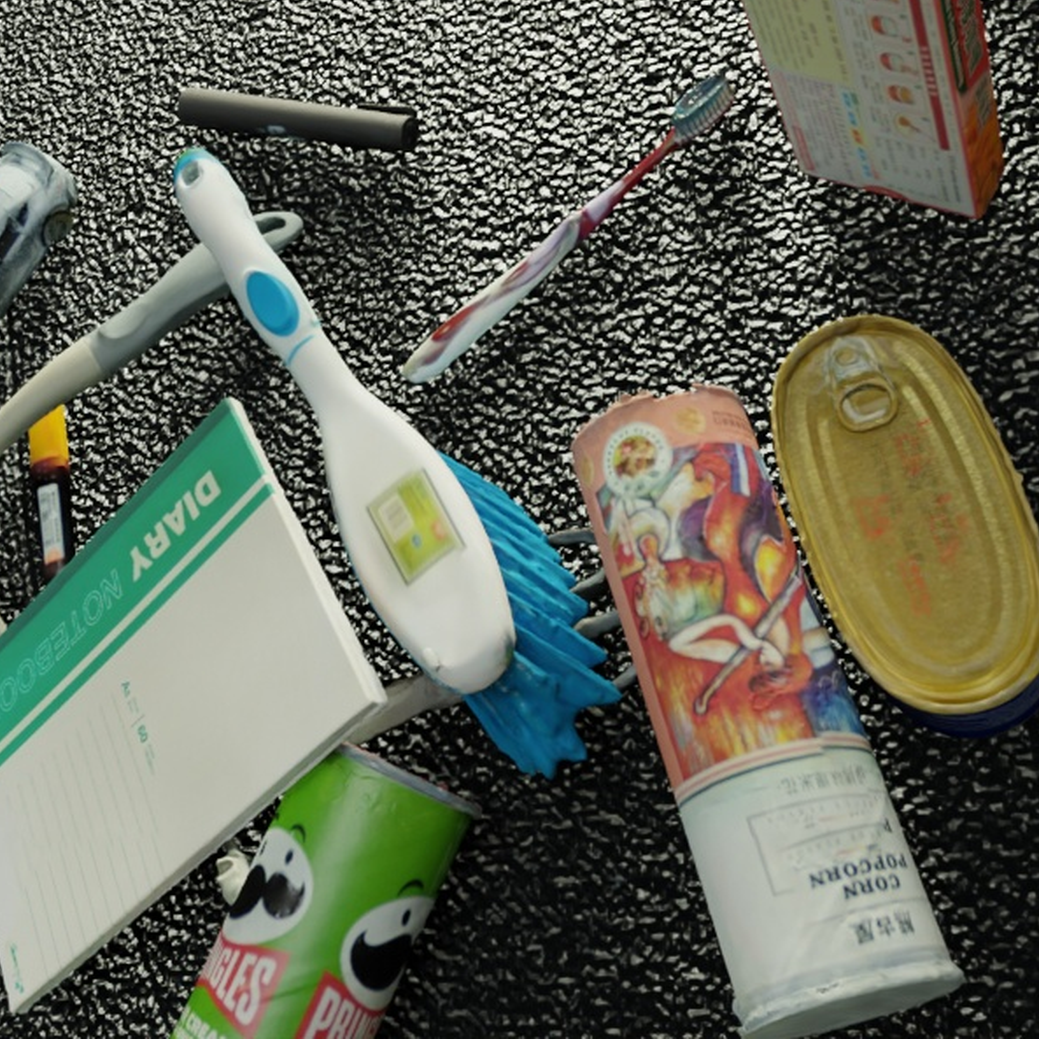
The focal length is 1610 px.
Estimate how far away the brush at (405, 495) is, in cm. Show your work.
Edge pixels: (175, 166), (619, 701)
True size across the view ≈ 27.9 cm
Size in pixels = √((619 - 175)² + (701 - 166)²) = 695 px
Distance = focal length · true size / size in pixels = 1610 · 27.9 / 695 = 64.6 cm
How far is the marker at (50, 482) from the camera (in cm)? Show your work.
Edge pixels: (46, 414), (56, 575)
True size across the view ≈ 7.6 cm
Size in pixels = √((56 - 46)² + (575 - 414)²) = 161 px
Distance = focal length · true size / size in pixels = 1610 · 7.6 / 161 = 76.0 cm
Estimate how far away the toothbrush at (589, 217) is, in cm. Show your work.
Edge pixels: (411, 382), (728, 82)
True size across the view ≈ 18.7 cm
Size in pixels = √((728 - 411)² + (382 - 82)²) = 436 px
Distance = focal length · true size / size in pixels = 1610 · 18.7 / 436 = 69.1 cm
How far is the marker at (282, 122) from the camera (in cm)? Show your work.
Edge pixels: (176, 107), (418, 132)
True size across the view ≈ 11.7 cm
Size in pixels = √((418 - 176)² + (132 - 107)²) = 243 px
Distance = focal length · true size / size in pixels = 1610 · 11.7 / 243 = 77.5 cm
